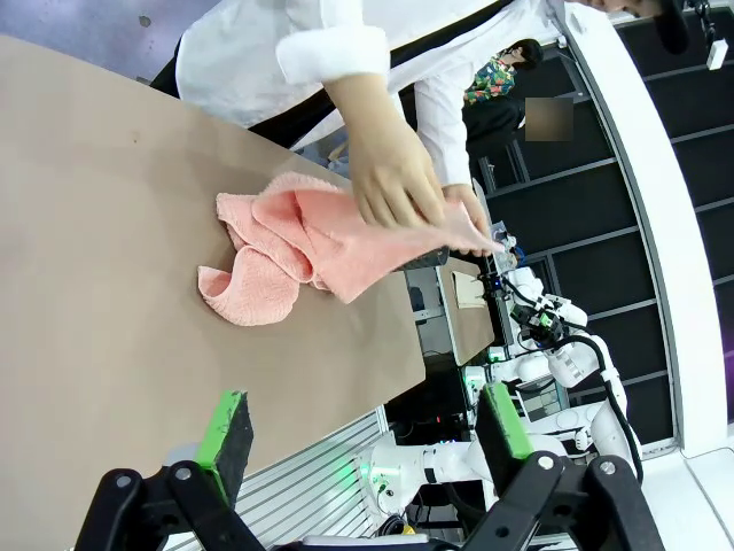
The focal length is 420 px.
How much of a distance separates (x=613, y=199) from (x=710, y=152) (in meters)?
1.348

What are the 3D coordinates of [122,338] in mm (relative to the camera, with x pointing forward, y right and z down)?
(428, -286, 66)

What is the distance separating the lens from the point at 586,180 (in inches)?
160.77

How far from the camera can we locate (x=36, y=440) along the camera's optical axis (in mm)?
296

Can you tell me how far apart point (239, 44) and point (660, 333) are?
15.462 ft

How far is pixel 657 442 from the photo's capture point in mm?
3660

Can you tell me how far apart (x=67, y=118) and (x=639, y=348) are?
16.121ft

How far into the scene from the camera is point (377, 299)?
108.7cm

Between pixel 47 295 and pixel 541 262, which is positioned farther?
pixel 541 262

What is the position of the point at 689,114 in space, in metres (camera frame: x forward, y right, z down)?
(3.295, 3.553, -1.838)

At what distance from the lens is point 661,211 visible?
3547 mm

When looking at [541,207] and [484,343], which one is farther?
[541,207]

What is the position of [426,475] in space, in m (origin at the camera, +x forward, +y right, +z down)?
(1.022, 0.161, 0.517)

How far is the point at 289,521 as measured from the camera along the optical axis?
767 millimetres

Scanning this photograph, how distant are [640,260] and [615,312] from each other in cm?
64.5

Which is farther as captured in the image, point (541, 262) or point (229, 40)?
point (541, 262)

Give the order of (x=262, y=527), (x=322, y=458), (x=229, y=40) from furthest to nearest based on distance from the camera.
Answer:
(x=322, y=458) > (x=262, y=527) > (x=229, y=40)

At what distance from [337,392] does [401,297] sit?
1.631 feet

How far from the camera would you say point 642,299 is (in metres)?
3.823

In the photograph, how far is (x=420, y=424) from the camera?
2.159 m

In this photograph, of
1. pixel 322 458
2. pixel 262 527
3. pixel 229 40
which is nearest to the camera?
pixel 229 40

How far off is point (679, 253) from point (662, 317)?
0.722 metres

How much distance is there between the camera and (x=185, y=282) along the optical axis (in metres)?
0.539
